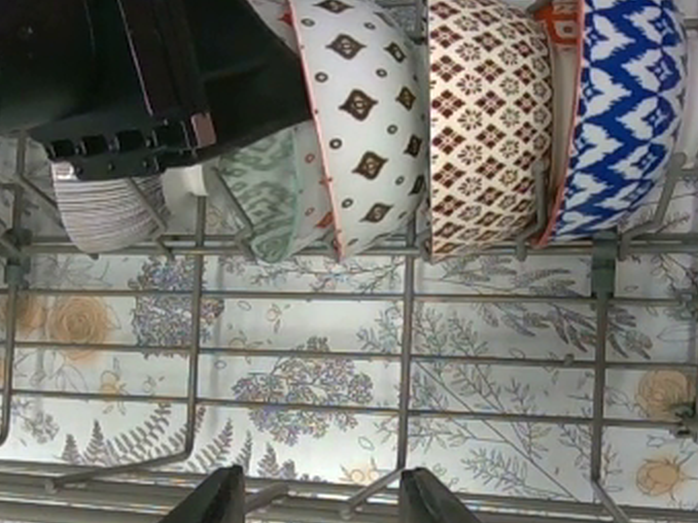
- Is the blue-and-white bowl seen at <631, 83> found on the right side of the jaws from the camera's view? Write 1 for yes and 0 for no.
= 1
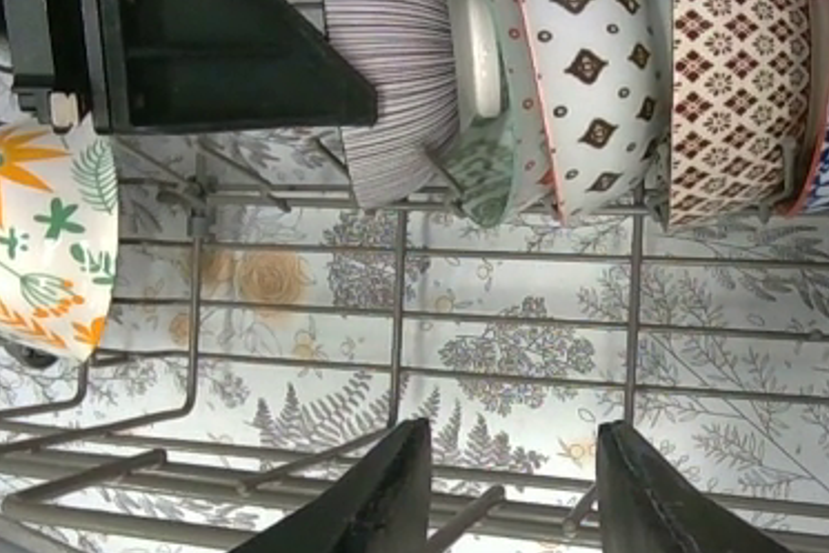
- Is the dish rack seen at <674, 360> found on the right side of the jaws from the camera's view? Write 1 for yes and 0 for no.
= 1
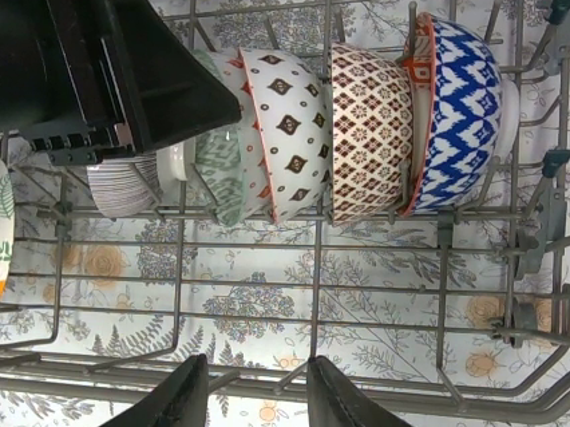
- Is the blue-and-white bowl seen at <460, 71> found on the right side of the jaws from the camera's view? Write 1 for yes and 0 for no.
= 1
